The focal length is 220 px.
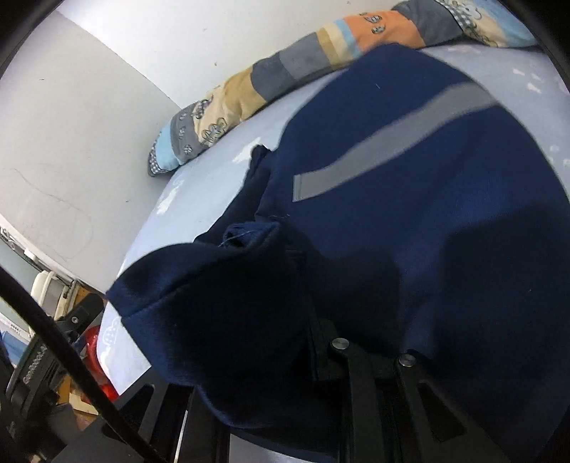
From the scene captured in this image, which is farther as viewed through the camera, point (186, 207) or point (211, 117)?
point (211, 117)

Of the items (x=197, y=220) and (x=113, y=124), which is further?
(x=113, y=124)

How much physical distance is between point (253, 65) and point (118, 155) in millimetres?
691

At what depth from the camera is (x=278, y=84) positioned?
18.94 inches

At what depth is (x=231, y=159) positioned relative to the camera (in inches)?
18.85

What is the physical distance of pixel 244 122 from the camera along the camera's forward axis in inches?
23.91

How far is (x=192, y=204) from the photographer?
48.1cm

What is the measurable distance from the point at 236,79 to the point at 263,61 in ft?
0.353

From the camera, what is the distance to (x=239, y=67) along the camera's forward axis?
2.717 feet

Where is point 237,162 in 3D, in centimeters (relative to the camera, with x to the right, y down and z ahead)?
(-9.7, -17.9, 44.2)

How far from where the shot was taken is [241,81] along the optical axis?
1.687 feet

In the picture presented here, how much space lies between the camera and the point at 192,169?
68.5 centimetres

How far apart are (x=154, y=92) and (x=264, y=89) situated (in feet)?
2.948

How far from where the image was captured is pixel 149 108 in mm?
846

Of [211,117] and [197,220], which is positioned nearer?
[197,220]

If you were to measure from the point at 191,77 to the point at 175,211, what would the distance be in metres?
0.923

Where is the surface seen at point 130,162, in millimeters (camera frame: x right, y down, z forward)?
(-683, -372, 759)

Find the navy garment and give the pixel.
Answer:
[409,214]
